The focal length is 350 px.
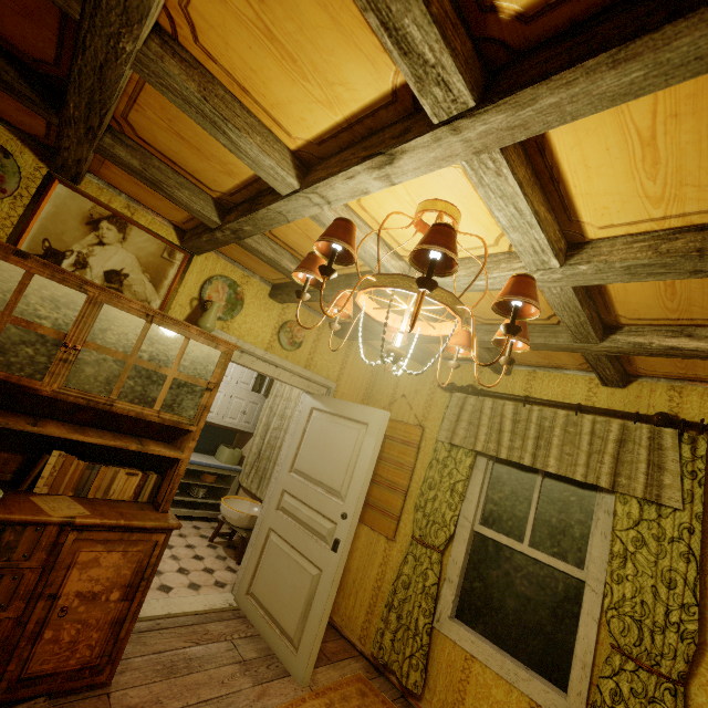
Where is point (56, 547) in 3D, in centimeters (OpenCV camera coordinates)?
(-160, 104, 191)

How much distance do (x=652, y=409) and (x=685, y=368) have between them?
37 cm

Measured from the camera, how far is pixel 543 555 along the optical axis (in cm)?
266

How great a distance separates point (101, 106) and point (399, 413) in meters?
3.39

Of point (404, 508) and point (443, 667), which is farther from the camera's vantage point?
point (404, 508)

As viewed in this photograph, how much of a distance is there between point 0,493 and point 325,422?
2239mm

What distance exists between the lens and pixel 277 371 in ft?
11.2

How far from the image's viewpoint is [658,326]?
1.93m

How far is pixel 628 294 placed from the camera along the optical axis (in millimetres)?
1753

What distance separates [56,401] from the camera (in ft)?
7.43

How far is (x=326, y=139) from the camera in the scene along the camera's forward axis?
56.1 inches

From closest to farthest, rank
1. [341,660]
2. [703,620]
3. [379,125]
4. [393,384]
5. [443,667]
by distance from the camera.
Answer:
[379,125], [703,620], [443,667], [341,660], [393,384]

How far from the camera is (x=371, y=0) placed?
2.71ft

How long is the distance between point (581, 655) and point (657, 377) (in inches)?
76.2

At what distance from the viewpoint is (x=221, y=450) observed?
550 cm

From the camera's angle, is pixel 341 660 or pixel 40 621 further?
pixel 341 660

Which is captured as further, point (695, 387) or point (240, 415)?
point (240, 415)

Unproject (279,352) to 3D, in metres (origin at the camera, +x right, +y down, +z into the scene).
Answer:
(-0.73, -0.02, 3.46)

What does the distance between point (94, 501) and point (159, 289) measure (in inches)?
59.1

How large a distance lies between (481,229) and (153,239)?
2329mm

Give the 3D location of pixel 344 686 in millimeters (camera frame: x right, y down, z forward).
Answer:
(-73, 2584, 2752)

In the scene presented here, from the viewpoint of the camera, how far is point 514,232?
1422 millimetres

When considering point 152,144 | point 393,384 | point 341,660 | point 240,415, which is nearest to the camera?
point 152,144
